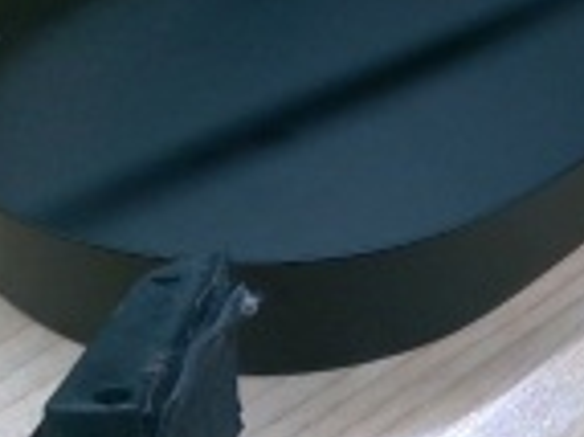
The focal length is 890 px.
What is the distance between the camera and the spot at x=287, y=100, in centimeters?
20.9 cm
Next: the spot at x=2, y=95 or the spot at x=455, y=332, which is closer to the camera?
The spot at x=455, y=332
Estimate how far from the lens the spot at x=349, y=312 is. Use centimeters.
14.7 cm
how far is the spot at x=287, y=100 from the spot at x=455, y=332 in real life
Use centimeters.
7.4 cm
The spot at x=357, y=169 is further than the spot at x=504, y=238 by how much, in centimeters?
4.3 cm
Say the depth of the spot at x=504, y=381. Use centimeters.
15.5 cm
